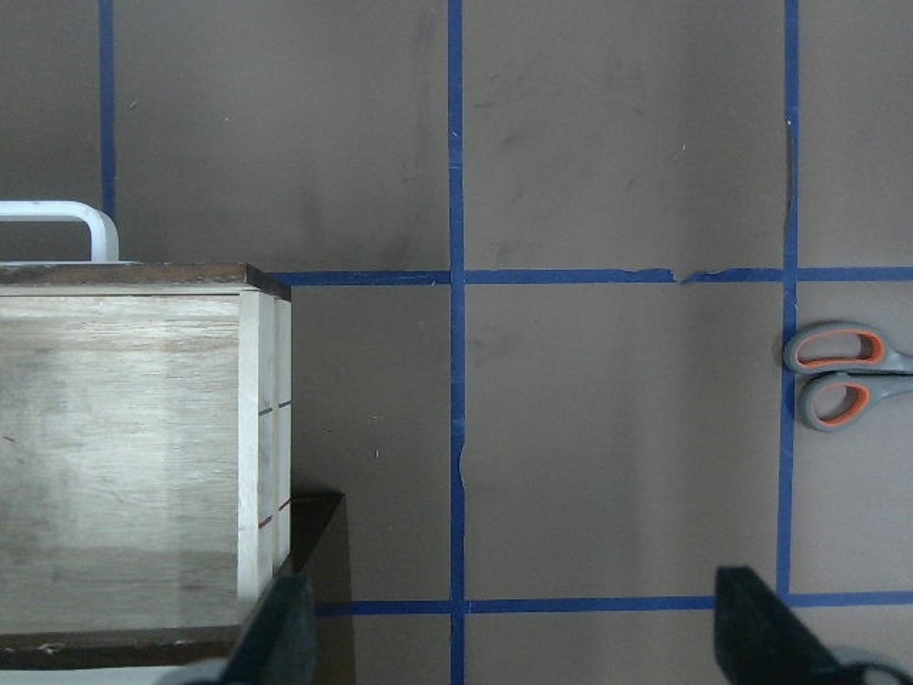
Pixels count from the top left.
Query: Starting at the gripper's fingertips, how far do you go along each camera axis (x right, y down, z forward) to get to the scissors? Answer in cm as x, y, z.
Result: [28.2, -3.5, 31.1]
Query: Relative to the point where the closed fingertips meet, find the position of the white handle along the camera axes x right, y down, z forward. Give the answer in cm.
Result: [-21.3, -12.1, 15.1]
